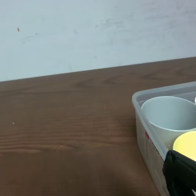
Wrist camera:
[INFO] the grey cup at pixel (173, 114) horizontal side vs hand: right
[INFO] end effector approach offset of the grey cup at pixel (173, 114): 16 cm
